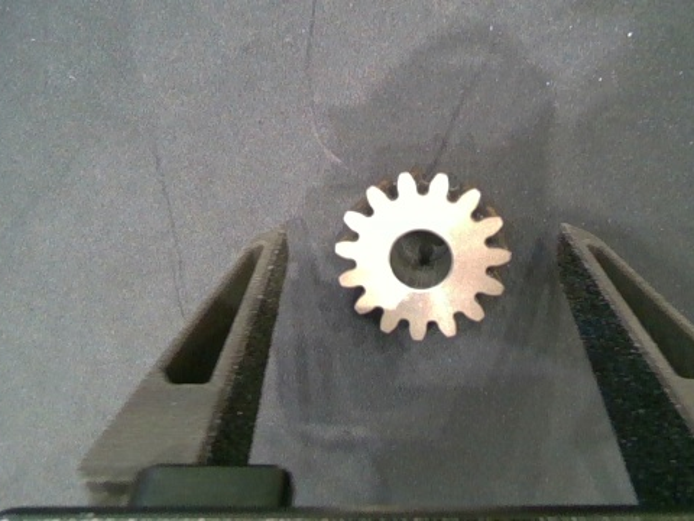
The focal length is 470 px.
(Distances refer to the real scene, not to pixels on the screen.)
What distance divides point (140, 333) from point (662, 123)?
6.71 inches

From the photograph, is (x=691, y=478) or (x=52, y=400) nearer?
(x=691, y=478)

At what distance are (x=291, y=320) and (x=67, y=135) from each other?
0.294 feet

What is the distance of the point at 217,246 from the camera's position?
5.90 inches

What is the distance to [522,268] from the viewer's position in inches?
5.17

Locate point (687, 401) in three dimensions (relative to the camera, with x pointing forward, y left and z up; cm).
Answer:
(6.9, -5.3, -2.2)

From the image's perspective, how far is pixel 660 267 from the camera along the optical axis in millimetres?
124

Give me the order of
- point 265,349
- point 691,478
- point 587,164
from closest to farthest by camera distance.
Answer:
point 691,478, point 265,349, point 587,164

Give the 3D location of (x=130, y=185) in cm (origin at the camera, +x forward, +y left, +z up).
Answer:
(15.0, 6.7, 2.3)

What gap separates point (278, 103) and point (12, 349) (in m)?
0.136

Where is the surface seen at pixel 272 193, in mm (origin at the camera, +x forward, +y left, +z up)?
(141, 22, 20)

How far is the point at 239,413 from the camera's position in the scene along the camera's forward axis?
8.2 cm

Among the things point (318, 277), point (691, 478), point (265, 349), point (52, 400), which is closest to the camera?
point (691, 478)

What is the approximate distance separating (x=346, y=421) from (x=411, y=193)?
8.4 cm

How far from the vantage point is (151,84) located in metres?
0.140

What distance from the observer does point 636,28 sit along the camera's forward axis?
0.110m

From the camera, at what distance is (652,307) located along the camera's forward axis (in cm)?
8.9

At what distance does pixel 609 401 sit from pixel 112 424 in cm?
9.0

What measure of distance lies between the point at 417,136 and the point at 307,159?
0.032m

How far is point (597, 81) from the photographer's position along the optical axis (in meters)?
0.115

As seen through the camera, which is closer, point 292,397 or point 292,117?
point 292,117

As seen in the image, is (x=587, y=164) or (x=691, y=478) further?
(x=587, y=164)

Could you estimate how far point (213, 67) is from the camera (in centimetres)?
13.4
